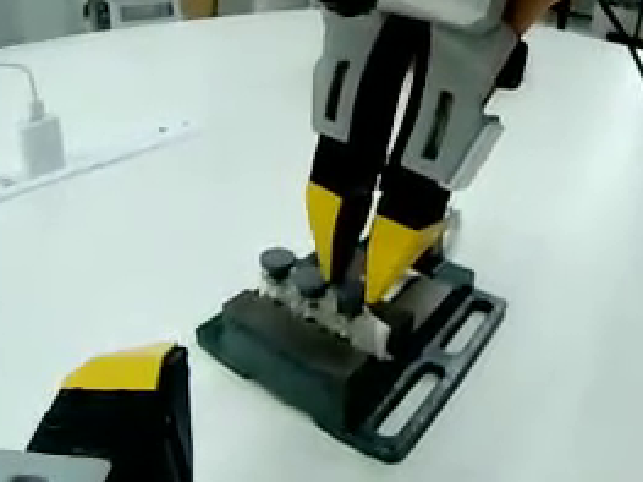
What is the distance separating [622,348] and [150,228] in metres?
0.352

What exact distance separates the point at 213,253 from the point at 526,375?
22.9 centimetres

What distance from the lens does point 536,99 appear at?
0.808 metres

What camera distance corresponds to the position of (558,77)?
977 millimetres

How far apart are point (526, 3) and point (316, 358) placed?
0.178 meters

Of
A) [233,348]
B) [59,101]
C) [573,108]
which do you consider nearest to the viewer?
[233,348]

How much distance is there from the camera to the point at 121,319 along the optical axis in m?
0.308

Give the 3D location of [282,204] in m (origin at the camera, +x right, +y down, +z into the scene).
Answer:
(-0.034, -0.031, 0.448)

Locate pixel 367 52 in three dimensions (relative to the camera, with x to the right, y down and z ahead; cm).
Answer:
(1.7, -7.4, 19.6)

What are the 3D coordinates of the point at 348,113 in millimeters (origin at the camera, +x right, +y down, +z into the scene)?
(11, -53, 210)

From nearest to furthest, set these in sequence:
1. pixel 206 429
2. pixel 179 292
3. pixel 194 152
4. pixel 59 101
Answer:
1. pixel 206 429
2. pixel 179 292
3. pixel 194 152
4. pixel 59 101

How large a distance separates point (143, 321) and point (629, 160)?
608mm

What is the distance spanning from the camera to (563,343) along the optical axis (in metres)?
0.303

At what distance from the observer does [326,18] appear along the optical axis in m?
0.205

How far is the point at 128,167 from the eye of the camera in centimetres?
48.1

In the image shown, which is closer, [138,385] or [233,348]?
[138,385]

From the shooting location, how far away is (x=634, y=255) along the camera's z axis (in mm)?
391

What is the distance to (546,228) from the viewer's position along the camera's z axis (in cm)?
43.1

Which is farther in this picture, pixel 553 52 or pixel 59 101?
pixel 553 52

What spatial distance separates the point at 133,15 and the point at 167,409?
10.860 feet

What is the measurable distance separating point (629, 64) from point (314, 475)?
58.94 inches

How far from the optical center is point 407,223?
0.206 m

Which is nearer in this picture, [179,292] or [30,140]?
[179,292]
